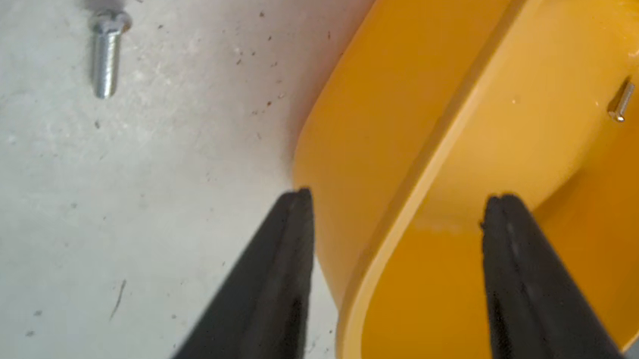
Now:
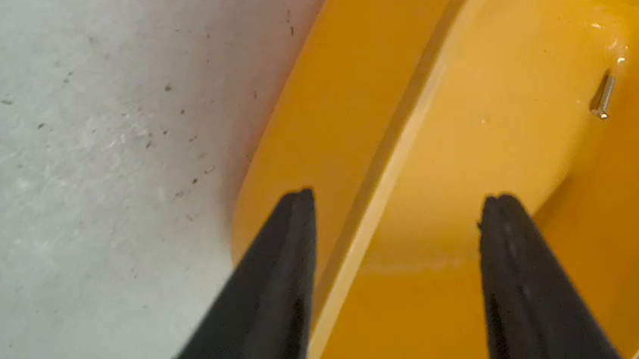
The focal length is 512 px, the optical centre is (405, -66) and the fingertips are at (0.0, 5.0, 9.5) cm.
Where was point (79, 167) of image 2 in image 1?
[183, 70]
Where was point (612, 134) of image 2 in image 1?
[625, 137]
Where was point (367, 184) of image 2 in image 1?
[435, 133]
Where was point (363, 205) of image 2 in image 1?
[428, 155]
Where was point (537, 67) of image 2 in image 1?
[566, 60]
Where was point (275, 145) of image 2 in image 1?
[347, 80]
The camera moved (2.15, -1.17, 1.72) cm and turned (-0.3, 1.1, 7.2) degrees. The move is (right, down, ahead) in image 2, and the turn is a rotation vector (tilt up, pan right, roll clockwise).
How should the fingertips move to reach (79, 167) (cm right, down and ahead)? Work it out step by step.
Match in image 1: (183, 70)
Lens distortion: small
Corrected for the turn = (183, 70) rotated by (0.3, -1.1, -7.2) degrees = (190, 96)
Parallax in x = 190 - 79 = 111 px
Pixels from centre = 190 - 405 = -215 px
Depth = (focal length * move right - pixels from centre * move ahead) / parallax = (512 * 2.15 - (-215) * 1.72) / 111 = (1100.8 - (-369.8)) / 111 = 1470.6 / 111 = 13.2 cm
Right of the camera ≈ -8.4 cm
Down from the camera ≈ 5.6 cm
Offset = (right, down, depth) - fingertips = (-8.4, 5.6, 13.2) - (0.0, 5.0, 9.5) = (-8.4, 0.6, 3.7) cm
If I closed now, would that point be between the fingertips? no
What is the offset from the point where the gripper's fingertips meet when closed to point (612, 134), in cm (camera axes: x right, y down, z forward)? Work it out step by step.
Match in image 1: (625, 137)
Lens distortion: small
Corrected for the turn = (625, 137) rotated by (0.3, -1.1, -7.2) degrees = (636, 104)
Parallax in y = 104 - 134 = -30 px
Pixels from centre = 104 - (-66) = 170 px
Depth = (focal length * move down - pixels from centre * move ahead) / parallax = (512 * (-1.17) - 170 * 1.72) / (-30) = (-599.04 - 292.4) / (-30) = -891.44 / (-30) = 29.7 cm
Right of the camera ≈ 12.0 cm
Down from the camera ≈ 10.9 cm
Offset = (right, down, depth) - fingertips = (12.0, 10.9, 29.7) - (0.0, 5.0, 9.5) = (12.0, 5.9, 20.2) cm
If I closed now, would that point be between the fingertips? no
